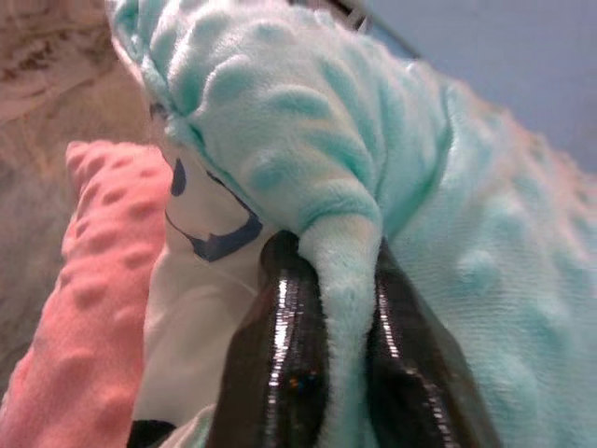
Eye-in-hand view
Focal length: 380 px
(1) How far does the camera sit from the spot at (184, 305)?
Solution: 5.3 in
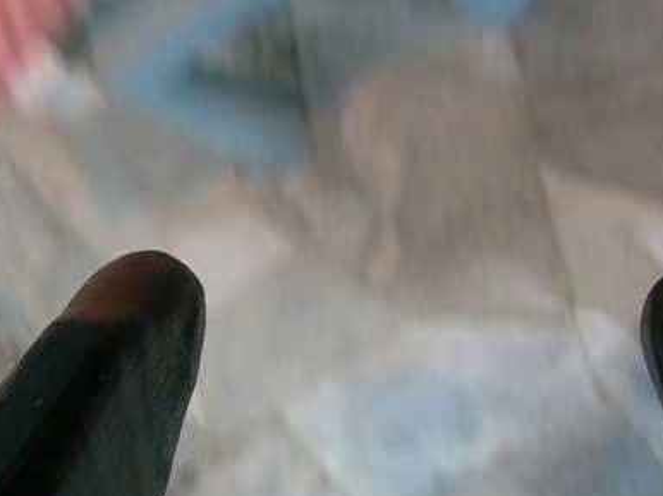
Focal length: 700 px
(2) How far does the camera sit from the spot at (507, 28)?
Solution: 25.2 in
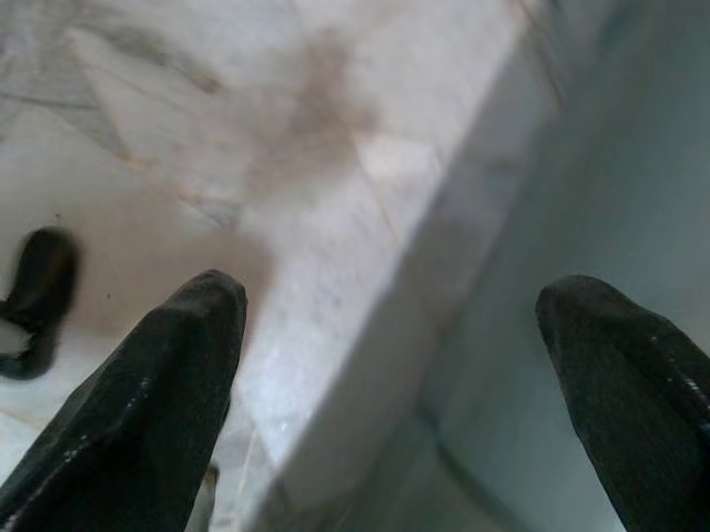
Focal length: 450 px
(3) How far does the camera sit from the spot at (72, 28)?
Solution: 24.2 in
